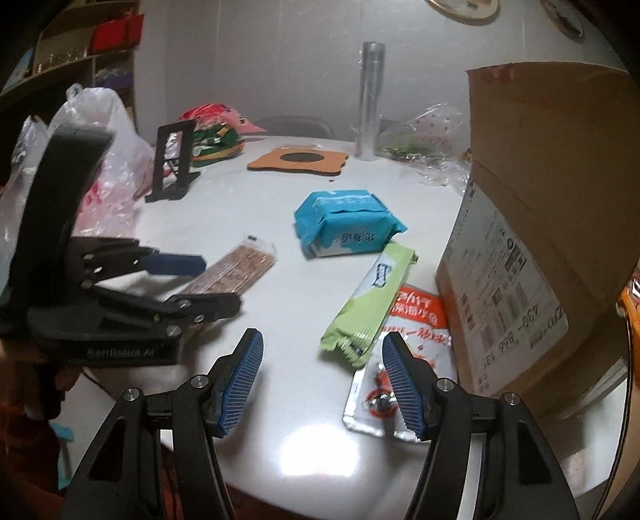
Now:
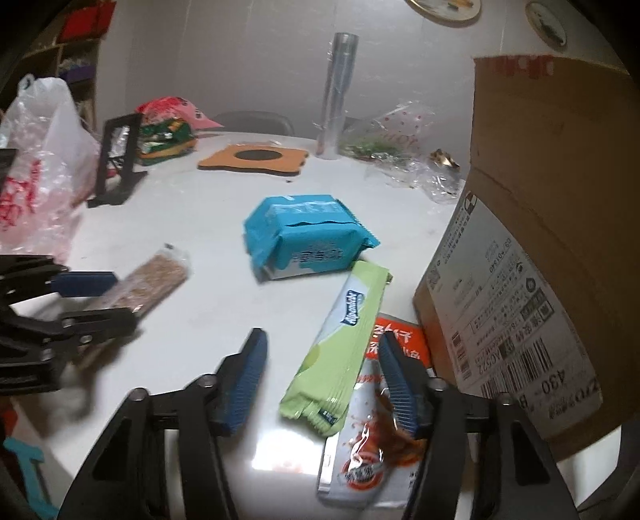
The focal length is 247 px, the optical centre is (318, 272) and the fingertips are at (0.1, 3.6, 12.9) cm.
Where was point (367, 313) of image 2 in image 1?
[393, 280]
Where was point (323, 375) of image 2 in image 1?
[355, 320]
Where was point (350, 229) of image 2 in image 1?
[382, 216]
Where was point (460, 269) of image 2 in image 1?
[466, 242]
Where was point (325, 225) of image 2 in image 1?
[361, 213]
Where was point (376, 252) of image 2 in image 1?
[404, 237]
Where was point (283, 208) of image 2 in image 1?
[326, 200]
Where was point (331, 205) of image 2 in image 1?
[366, 198]
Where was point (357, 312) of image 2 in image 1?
[384, 278]
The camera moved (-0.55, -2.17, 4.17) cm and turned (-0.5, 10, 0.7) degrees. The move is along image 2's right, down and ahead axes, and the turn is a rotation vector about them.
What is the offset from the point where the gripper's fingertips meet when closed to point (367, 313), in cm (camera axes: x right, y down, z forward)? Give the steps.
In image 1: (393, 280)
Lens distortion: small
Without the rotation = (393, 280) rotated by (0.5, -10, -0.7) degrees = (348, 277)
Shift in y = 277 - 313 = -36 px
Pixels from centre = 277 - 272 = 5 px
Depth = (focal length × move down - pixels from centre × move ahead) / shift = (247 × (-2.17) - 5 × 4.17) / (-36) = (-535.99 - 20.85) / (-36) = -556.84 / (-36) = 15.5 cm
Right of the camera = (x - centre x) × depth / focal length = (367 - 318) × 15.5 / 247 = 3.1 cm
Down from the camera = (y - centre y) × depth / focal length = (313 - 272) × 15.5 / 247 = 2.6 cm
From the fingertips = (right, down, depth) - fingertips = (3.1, 2.6, 15.5) - (0.1, 3.6, 12.9) = (3.0, -1.0, 2.6) cm
Would the fingertips close on that exact spot? no
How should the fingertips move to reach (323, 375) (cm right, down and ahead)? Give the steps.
In image 1: (355, 320)
Lens distortion: too large to triangulate
Depth by eye ≈ 11.0 cm
Right of the camera ≈ 0.2 cm
Down from the camera ≈ 4.9 cm
From the fingertips = (right, down, depth) - fingertips = (0.2, 4.9, 11.0) - (0.1, 3.6, 12.9) = (0.1, 1.3, -1.9) cm
Would the fingertips close on that exact spot? yes
